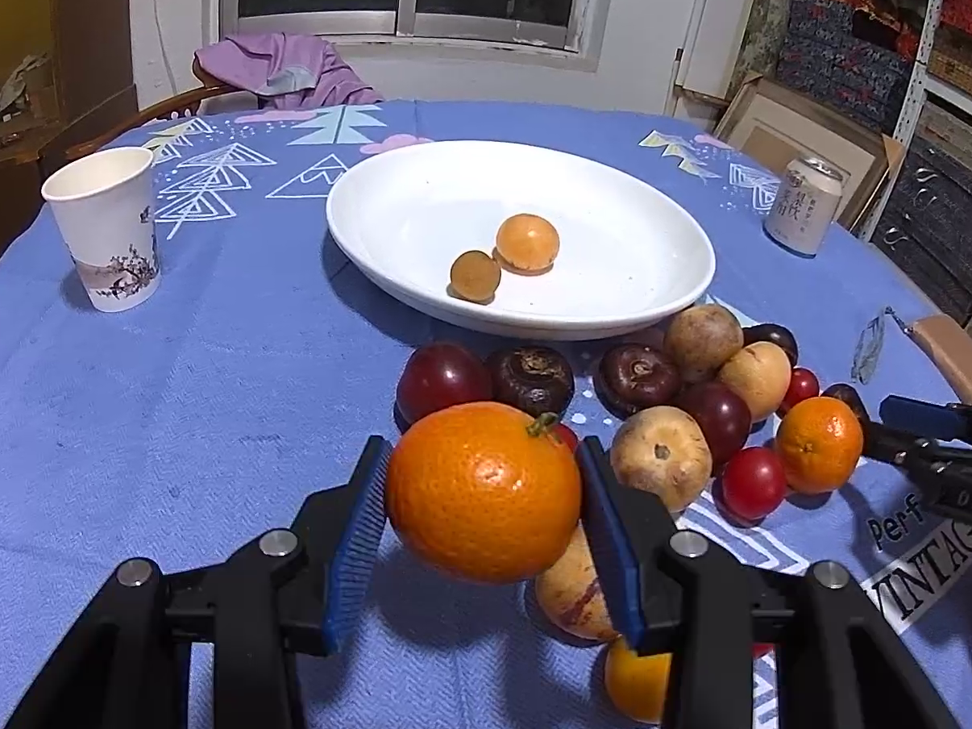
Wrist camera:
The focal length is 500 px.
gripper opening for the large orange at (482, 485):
43 mm
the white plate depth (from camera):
340 mm
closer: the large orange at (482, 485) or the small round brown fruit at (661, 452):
The large orange
